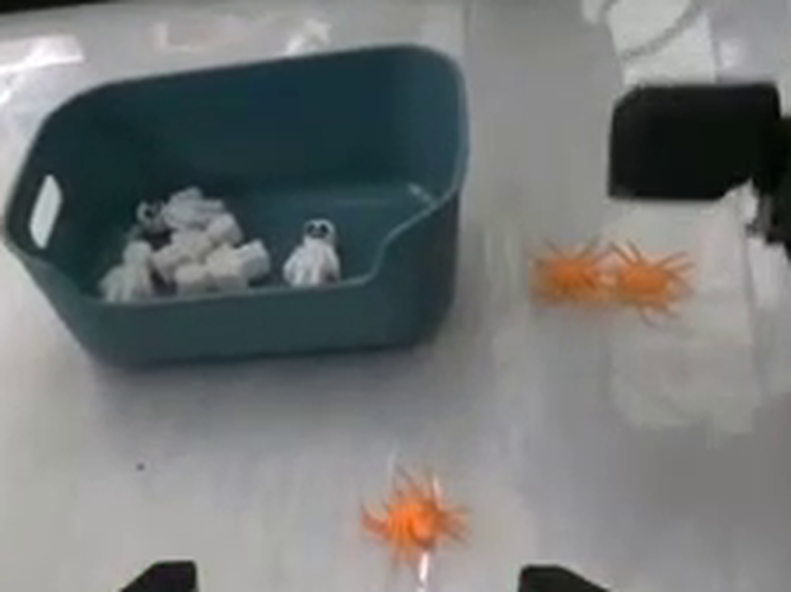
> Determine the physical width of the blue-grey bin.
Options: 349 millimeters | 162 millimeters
162 millimeters
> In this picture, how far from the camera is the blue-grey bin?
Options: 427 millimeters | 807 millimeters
427 millimeters
